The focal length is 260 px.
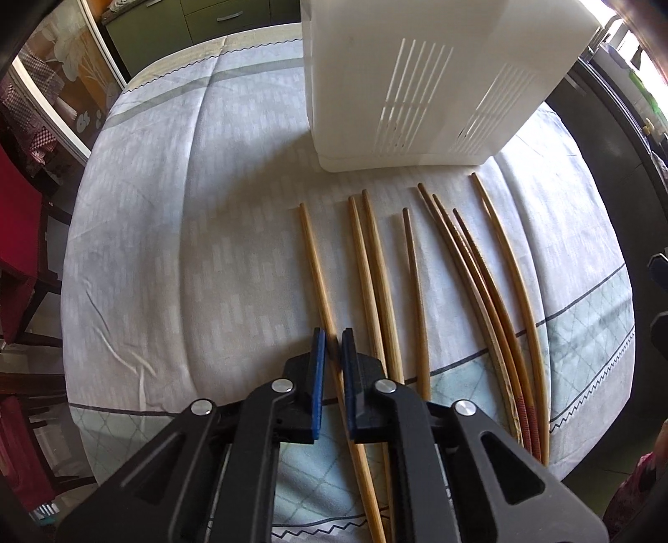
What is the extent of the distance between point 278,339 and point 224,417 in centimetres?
6.1

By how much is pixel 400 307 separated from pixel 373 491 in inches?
4.34

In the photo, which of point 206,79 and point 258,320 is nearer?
point 258,320

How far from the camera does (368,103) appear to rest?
96 millimetres

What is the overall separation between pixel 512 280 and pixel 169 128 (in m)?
0.29

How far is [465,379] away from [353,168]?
0.14 m

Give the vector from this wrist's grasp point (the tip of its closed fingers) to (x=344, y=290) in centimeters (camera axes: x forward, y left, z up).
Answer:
(0.5, -0.7, 2.6)

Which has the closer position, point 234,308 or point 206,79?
point 234,308

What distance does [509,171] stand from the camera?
0.539ft

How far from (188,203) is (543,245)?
0.26 meters

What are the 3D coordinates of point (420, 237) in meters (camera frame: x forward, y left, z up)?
(0.145, -0.052, 0.022)

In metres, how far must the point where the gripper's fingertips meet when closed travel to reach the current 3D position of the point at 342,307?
0.02

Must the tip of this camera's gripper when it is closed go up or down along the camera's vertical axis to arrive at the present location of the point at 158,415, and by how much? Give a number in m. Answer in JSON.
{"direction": "down", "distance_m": 0.050}

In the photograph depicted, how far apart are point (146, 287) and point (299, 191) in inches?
4.49

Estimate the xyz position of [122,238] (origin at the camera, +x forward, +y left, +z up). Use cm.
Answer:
(13.7, 14.9, 2.5)

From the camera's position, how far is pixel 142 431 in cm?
10.6

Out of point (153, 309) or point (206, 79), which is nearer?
point (153, 309)

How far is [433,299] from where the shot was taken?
0.14 meters

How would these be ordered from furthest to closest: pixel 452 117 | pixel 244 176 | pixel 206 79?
pixel 206 79 > pixel 244 176 > pixel 452 117

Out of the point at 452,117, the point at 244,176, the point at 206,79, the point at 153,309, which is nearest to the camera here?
the point at 452,117

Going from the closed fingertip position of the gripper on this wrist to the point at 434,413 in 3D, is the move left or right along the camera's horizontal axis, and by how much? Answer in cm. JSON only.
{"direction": "right", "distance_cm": 3.4}

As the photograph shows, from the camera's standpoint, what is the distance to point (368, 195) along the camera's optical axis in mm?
147

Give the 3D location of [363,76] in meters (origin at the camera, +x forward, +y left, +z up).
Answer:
(0.080, -0.013, 0.079)

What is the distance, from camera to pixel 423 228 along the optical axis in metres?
0.15

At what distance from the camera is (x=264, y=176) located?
0.15m

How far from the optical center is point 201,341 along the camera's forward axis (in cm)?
12.5

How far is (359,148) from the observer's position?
0.424 ft
